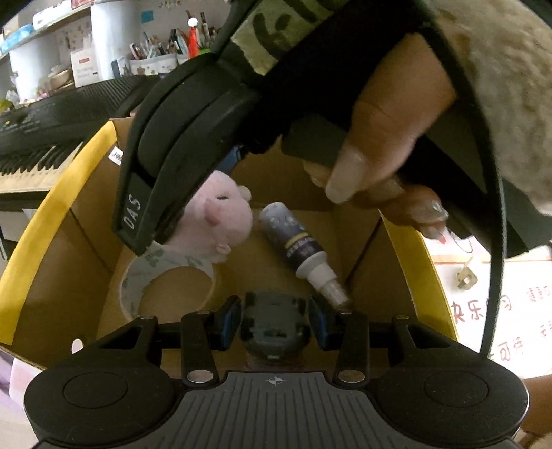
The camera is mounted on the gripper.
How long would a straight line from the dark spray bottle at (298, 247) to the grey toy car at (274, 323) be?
0.114 m
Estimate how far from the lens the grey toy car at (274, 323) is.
0.120 m
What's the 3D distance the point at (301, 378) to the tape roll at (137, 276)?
0.187 m
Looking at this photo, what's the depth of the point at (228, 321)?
0.104 m
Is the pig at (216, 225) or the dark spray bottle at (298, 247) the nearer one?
the pig
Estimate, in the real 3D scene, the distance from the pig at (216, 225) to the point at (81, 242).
0.118 m
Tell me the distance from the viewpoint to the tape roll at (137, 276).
0.198 m
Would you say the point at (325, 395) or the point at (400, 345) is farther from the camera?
the point at (400, 345)
